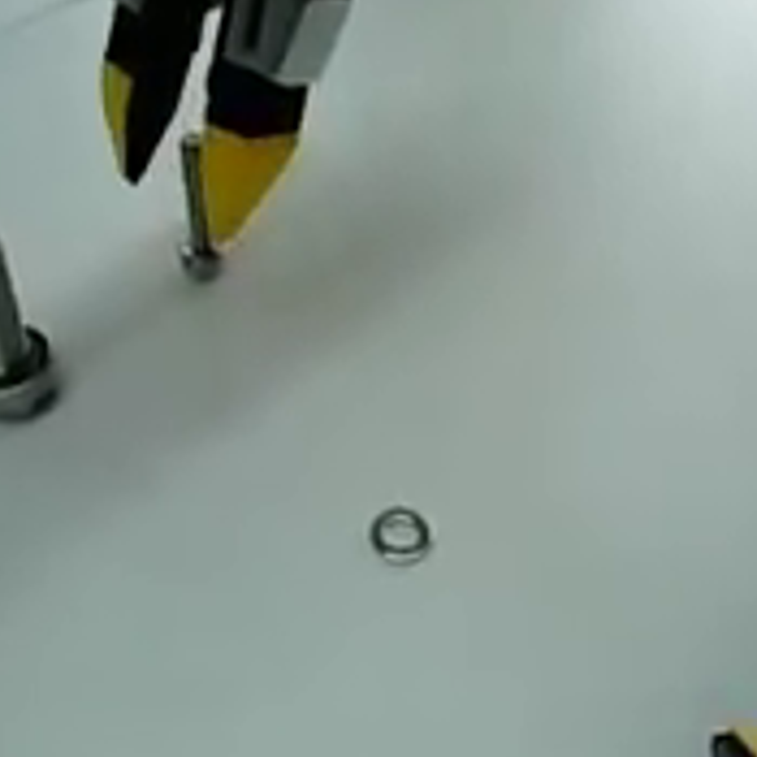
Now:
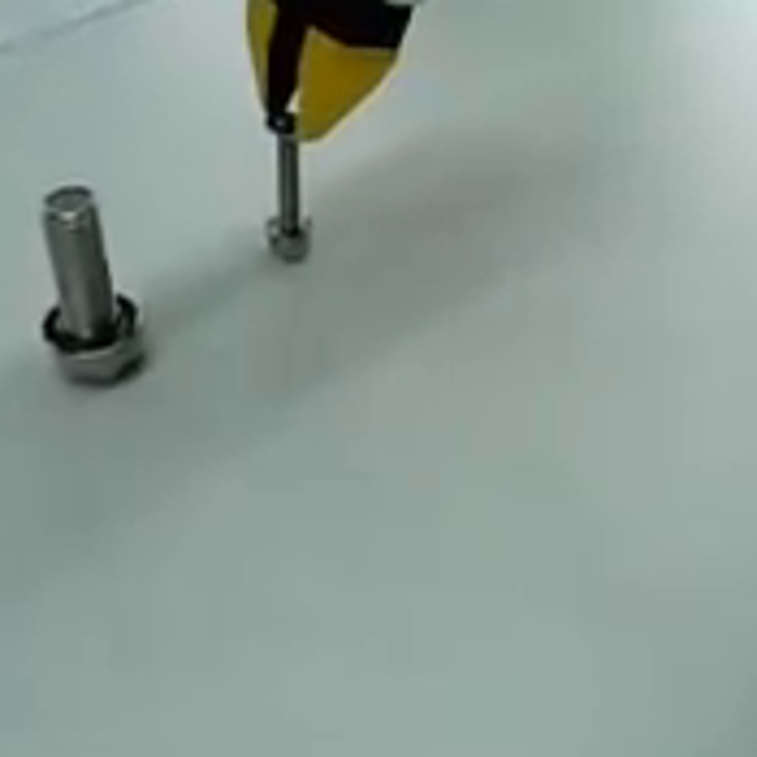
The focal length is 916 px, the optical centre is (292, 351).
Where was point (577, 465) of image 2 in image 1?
[497, 478]
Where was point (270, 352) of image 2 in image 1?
[189, 374]
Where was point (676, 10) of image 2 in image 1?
out of view
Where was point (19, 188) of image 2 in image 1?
out of view
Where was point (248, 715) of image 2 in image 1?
[175, 745]
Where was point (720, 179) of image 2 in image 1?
[646, 171]
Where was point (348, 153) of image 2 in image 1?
hidden
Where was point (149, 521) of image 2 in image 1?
[73, 553]
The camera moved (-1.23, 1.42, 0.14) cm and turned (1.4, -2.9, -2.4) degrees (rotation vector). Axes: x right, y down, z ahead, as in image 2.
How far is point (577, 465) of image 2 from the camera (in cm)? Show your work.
Same point in image 1: (497, 478)
Lens distortion: too large to triangulate
Estimated depth ≈ 27.8 cm
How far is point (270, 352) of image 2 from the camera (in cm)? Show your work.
Same point in image 1: (189, 374)
Lens distortion: small
Corrected for the turn = (189, 374) rotated by (-1.4, 2.9, 2.4) degrees = (234, 393)
Parallax in y = 393 - 352 = 41 px
Pixels from centre = 393 - 351 = 42 px
Depth = (focal length * move down - pixels from centre * move ahead) / parallax = (916 * 1.42 - 42 * 0.14) / 41 = (1300.72 - 5.88) / 41 = 1294.84 / 41 = 31.6 cm
